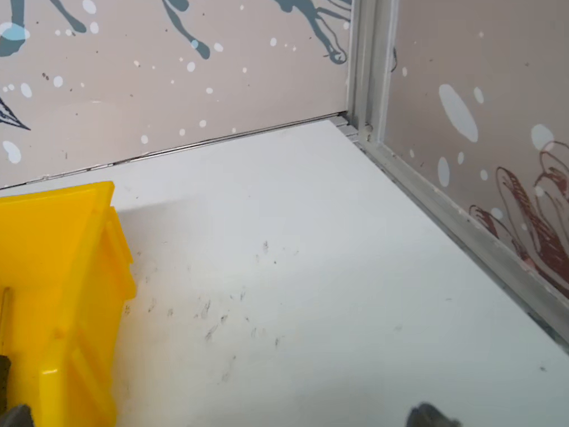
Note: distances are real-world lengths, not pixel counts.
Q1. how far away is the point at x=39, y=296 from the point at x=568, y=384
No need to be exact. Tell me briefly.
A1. Best guess: 339 mm.

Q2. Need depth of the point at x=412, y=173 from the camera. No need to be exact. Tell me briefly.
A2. Looks like 473 mm.

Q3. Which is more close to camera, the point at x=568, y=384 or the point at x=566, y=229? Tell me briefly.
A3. The point at x=568, y=384 is closer.

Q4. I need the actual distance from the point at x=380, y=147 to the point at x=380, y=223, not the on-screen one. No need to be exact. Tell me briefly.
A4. They're about 205 mm apart.

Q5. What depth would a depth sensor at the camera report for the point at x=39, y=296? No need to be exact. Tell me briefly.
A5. It's 266 mm away.

